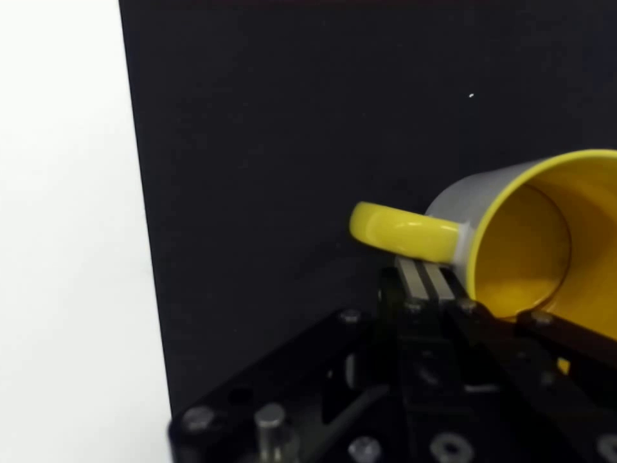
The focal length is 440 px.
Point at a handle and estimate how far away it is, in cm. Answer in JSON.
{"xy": [414, 235], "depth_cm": 15.8}
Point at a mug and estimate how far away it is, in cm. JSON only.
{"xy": [574, 235], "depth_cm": 22.6}
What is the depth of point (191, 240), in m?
0.241
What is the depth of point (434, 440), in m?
0.071
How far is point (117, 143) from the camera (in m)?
0.236
